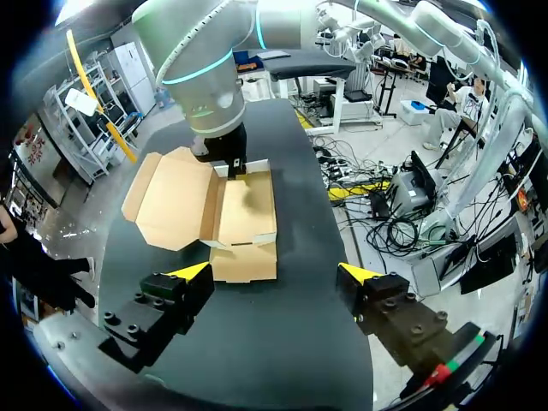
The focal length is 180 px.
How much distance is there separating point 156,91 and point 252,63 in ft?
8.103

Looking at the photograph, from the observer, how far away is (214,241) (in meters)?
0.317

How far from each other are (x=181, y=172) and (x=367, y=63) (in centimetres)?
199.2

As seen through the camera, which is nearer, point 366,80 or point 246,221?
point 246,221

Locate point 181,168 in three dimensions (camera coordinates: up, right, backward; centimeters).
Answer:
(7.3, -20.8, -36.1)

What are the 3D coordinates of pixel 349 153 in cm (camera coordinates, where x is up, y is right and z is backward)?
(43.3, 67.9, -151.9)

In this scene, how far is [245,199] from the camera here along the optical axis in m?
0.407

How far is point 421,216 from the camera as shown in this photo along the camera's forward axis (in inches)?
35.95

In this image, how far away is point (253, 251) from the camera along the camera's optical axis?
0.334 meters

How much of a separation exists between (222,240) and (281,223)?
126mm

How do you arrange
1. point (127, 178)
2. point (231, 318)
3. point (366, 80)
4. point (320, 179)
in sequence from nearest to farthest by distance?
point (231, 318) < point (320, 179) < point (127, 178) < point (366, 80)

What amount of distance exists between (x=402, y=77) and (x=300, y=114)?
13.646 feet

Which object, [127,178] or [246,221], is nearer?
[246,221]

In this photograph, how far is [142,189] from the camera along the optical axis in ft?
0.943

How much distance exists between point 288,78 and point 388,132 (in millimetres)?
1338

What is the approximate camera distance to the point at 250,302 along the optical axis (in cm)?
28.5

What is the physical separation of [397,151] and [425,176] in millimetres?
957

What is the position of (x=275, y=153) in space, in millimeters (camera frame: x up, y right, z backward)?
(130, -1, -484)

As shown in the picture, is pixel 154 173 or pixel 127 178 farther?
pixel 127 178

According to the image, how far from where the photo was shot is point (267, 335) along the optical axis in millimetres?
249

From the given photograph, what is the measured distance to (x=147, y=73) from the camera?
8.837 feet

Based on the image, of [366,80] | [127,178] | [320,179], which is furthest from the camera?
[366,80]

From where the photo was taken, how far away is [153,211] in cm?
28.2
